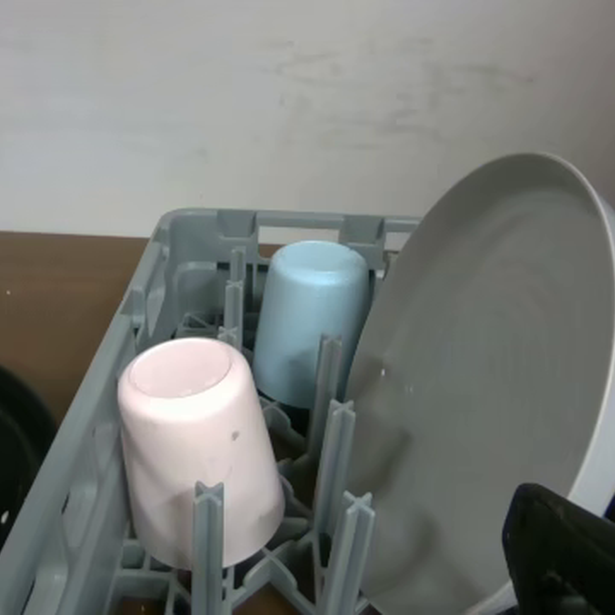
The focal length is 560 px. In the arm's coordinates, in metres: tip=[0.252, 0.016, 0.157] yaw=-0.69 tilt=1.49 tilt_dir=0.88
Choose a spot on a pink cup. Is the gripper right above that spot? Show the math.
Pink cup: at (199, 443)
Going straight down, the gripper lands: below the image
Error right in the image ≈ -0.011 m
Error up in the image ≈ 0.101 m
Image right, in the arm's axes = (cos(yaw), sin(yaw)) = (cos(-0.69), sin(-0.69)) = (0.771, -0.637)
Image up, in the arm's axes = (-sin(yaw), cos(yaw)) = (0.637, 0.771)
Move = error right × image right + error up × image up = -0.011 × (0.771, -0.637) + 0.101 × (0.637, 0.771) = (0.056, 0.085) m
New position = tip + move = (0.252, 0.016) + (0.056, 0.085) = (0.308, 0.101) m
Distance to move = √(0.056² + 0.085²) = 0.102 m
Lined up (within 0.02 m)? 0.102 ≥ 0.02, so no
